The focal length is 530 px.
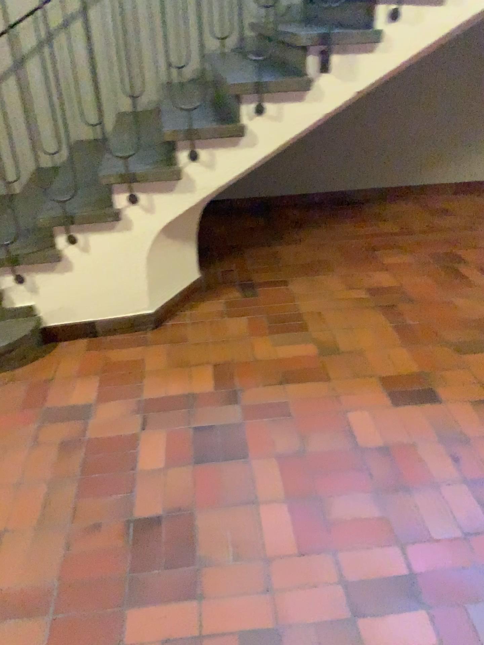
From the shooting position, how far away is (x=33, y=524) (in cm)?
173

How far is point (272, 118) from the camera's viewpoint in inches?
92.8

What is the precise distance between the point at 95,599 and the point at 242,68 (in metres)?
2.42

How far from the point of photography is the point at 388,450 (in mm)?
1944

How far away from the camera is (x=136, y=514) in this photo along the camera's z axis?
175 cm

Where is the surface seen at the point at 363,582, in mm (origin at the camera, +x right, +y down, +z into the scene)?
(346, 756, 1514)

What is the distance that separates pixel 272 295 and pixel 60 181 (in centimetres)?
134

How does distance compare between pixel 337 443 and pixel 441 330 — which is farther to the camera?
pixel 441 330

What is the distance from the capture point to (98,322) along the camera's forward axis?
2.71m

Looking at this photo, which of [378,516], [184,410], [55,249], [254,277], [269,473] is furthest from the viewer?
[254,277]

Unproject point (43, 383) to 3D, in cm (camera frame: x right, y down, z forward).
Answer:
(-88, 30, 238)

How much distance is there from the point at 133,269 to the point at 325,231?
1711mm

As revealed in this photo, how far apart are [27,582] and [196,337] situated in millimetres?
1355

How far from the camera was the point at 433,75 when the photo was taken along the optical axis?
156 inches

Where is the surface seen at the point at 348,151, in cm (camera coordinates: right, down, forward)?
(84, -129, 420)

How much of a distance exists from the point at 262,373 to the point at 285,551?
35.8 inches

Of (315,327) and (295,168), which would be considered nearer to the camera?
(315,327)

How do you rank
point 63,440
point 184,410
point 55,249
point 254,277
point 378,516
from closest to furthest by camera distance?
1. point 378,516
2. point 63,440
3. point 184,410
4. point 55,249
5. point 254,277

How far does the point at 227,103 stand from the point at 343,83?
0.54 m

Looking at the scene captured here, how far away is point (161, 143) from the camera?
239cm

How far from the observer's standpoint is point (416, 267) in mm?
3271

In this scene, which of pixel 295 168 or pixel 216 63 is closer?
pixel 216 63

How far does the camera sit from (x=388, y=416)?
6.93ft
